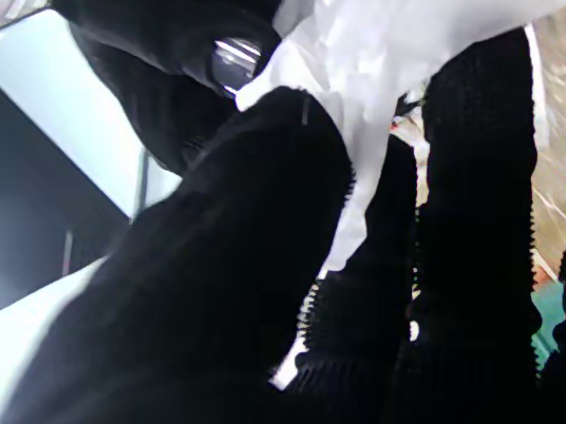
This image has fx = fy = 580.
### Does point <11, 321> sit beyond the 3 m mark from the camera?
No.

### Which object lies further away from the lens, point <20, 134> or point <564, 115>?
point <20, 134>

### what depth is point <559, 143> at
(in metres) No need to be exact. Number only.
0.38

